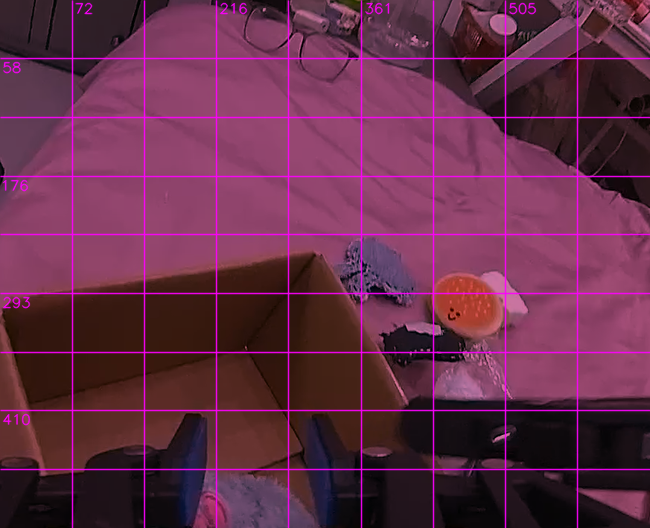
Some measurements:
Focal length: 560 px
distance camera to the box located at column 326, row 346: 26.2 centimeters
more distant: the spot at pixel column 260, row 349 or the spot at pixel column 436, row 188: The spot at pixel column 436, row 188
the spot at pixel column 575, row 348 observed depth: 45.5 centimeters
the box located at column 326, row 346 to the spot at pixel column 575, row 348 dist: 29.6 centimeters
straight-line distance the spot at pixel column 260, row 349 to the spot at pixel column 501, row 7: 97.2 centimeters
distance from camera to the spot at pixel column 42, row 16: 108.8 centimeters
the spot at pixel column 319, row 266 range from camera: 25.9 centimeters
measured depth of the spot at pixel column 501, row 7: 99.0 centimeters
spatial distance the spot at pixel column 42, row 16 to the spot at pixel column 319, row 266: 120.7 centimeters
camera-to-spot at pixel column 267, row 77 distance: 52.1 centimeters
